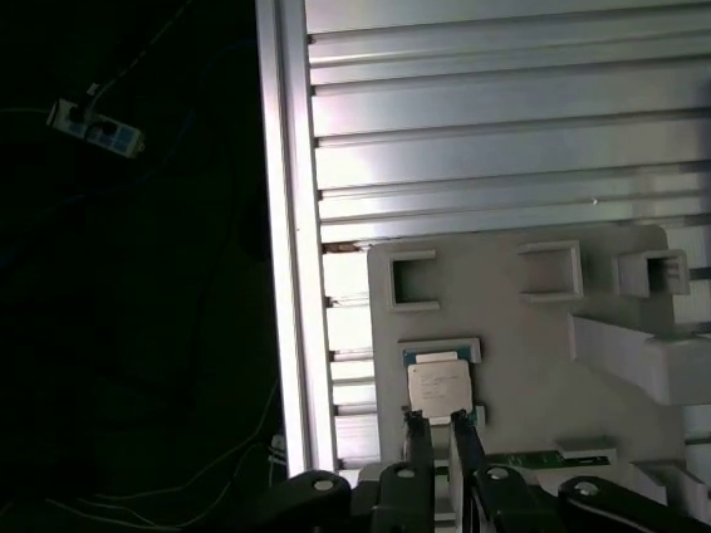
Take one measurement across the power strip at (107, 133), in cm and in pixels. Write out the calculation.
Actual size ≈ 24.4 cm
Edge pixels: (52, 111), (143, 147)
Size in pixels = √((143 − 52)² + (147 − 111)²) = 98 px
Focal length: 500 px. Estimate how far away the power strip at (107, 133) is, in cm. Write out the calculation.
Depth = focal length × actual size / size in pixels = 500 × 24.4 / 98 = 124.5 cm
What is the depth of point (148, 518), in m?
1.189
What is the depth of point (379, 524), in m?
0.088
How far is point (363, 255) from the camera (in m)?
0.368
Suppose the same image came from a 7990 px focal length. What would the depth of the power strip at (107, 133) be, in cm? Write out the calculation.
Depth = focal length × actual size / size in pixels = 7990 × 24.4 / 98 = 1989.3 cm
